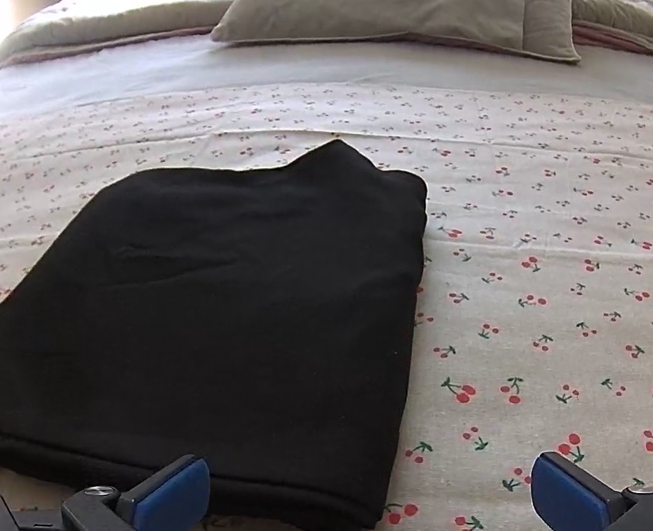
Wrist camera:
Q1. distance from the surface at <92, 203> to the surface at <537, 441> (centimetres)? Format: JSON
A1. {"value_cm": 34.6}

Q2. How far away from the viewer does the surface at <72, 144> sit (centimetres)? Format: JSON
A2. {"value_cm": 62.6}

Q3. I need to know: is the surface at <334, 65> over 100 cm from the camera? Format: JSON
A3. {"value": false}

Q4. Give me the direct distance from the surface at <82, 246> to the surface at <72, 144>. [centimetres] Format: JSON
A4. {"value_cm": 36.0}

